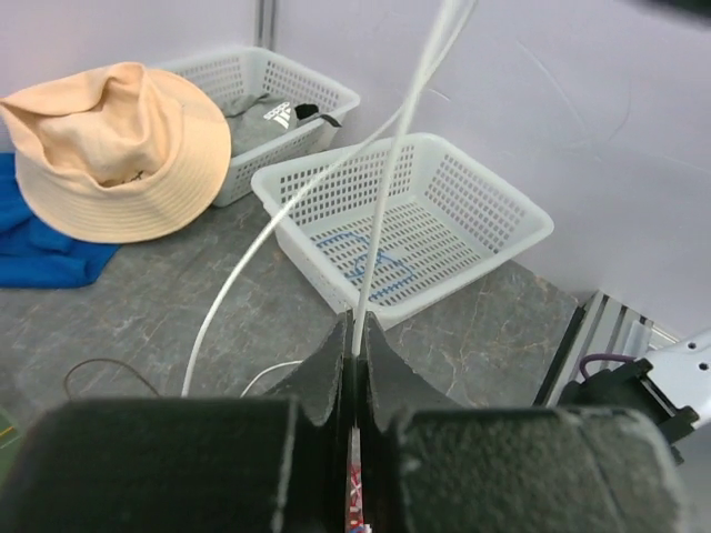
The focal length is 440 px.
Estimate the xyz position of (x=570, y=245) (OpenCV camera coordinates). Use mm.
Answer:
(323, -34, 670)

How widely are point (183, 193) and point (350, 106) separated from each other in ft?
1.11

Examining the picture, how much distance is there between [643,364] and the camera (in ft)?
1.20

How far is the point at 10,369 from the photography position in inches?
16.05

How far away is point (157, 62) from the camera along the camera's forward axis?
0.69 m

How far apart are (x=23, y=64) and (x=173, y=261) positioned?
0.32 m

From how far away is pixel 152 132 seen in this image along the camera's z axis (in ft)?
1.57

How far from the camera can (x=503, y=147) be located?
0.66 metres

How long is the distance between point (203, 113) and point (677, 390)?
1.850ft

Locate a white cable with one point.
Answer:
(389, 167)

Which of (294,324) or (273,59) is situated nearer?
(294,324)

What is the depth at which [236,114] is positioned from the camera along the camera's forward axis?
0.66m

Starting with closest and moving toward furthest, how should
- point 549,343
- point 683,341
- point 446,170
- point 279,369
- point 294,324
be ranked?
point 683,341 < point 279,369 < point 294,324 < point 549,343 < point 446,170

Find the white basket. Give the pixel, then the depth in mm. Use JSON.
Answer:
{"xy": [500, 212], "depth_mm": 647}

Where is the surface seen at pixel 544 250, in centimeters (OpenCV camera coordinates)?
(29.4, -2.8, 69.7)

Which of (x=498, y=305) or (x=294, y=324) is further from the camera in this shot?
(x=498, y=305)

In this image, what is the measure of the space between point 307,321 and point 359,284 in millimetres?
92

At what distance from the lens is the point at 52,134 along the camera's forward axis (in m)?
0.50

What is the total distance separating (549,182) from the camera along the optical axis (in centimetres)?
64.3
